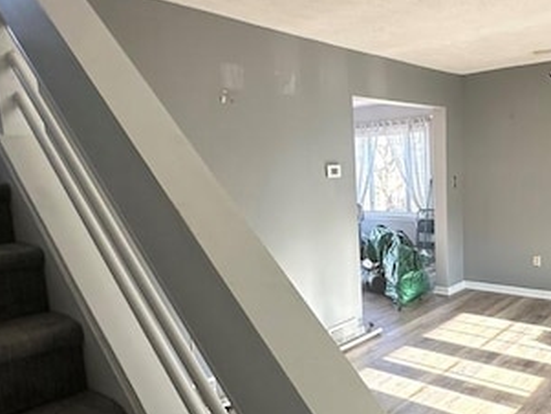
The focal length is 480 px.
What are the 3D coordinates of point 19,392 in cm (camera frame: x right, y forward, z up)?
(-62, 137, -48)

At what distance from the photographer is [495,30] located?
3217mm

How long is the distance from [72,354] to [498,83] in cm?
464

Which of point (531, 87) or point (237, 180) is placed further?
point (531, 87)

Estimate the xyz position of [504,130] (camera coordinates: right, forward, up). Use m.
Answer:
(2.41, 4.70, 0.81)

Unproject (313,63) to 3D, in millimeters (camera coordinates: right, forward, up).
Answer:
(334, 3714, 1060)

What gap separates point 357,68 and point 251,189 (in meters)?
1.49

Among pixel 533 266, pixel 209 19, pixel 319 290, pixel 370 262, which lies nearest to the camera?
pixel 209 19

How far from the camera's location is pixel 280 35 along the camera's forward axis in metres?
3.50

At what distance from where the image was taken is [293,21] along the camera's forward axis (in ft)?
10.6

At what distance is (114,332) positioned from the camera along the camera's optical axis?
4.63 ft

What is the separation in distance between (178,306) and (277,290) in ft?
0.66

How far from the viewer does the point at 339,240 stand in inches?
155

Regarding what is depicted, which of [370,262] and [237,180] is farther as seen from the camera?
[370,262]

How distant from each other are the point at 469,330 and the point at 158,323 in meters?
3.40

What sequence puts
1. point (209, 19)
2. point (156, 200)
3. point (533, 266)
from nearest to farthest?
point (156, 200) → point (209, 19) → point (533, 266)

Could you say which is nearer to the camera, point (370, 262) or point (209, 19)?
point (209, 19)

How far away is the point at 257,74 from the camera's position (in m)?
3.38

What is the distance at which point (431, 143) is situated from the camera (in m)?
5.16

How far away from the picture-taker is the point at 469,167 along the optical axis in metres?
5.06

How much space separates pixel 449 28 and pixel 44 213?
2748mm

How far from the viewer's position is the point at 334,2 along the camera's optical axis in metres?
2.83

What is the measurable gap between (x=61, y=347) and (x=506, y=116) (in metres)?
4.58
